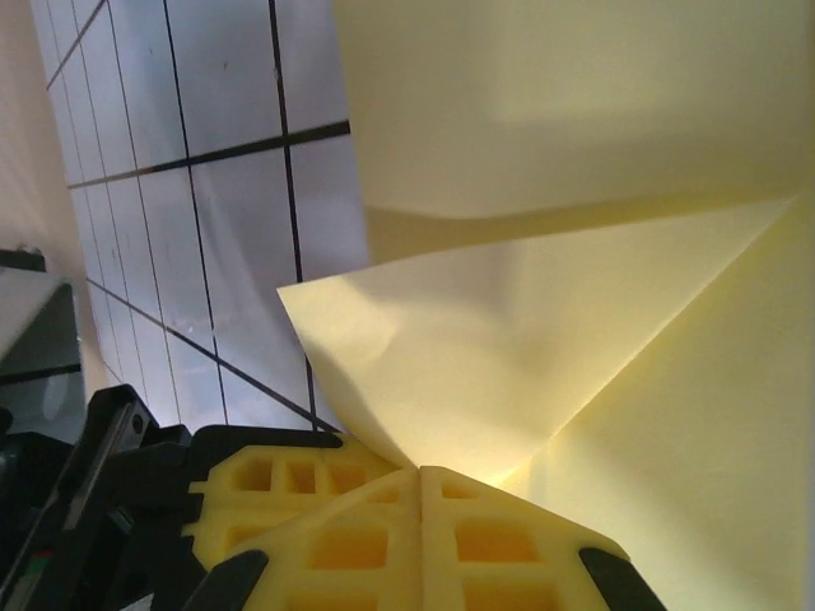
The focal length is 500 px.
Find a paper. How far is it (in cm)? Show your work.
Location: (525, 311)
Endpoints: (531, 238), (560, 427)
Apparent span = √((560 - 531)² + (427 - 238)²) = 191 px
True span ≈ 3.9 cm
Distance from the camera = focal length × true span / apparent span = 500 × 3.9 / 191 = 10.2 cm
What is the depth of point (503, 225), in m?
0.104
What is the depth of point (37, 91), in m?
0.566
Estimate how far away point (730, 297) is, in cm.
7.4
